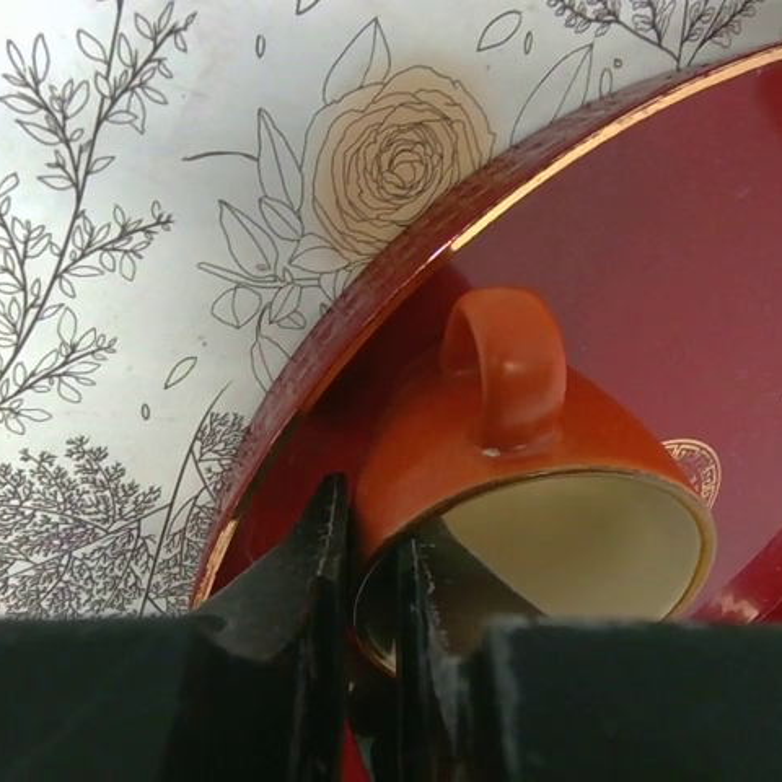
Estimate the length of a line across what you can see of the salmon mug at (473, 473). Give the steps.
Actual size ~ 5.3 cm
Edges: (352, 498), (654, 436)
Apparent size = sqrt((654 - 352)**2 + (498 - 436)**2) = 308 px
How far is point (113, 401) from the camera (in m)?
0.141
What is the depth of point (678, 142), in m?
0.154
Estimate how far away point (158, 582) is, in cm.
17.3
